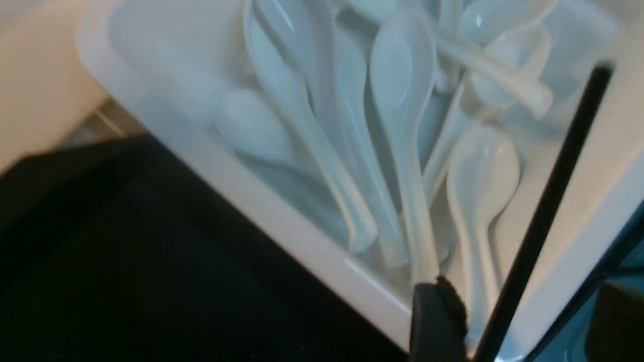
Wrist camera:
The camera is separated from point 49,19 by 31.2cm.
From the lens, point 153,324 is about 26.1cm away.
distance from point 49,19 to point 315,97 is roughly 17.7cm
The photo places point 540,88 at a depth of 28.5cm.
The range from the camera to point 543,165 is 27.9cm.
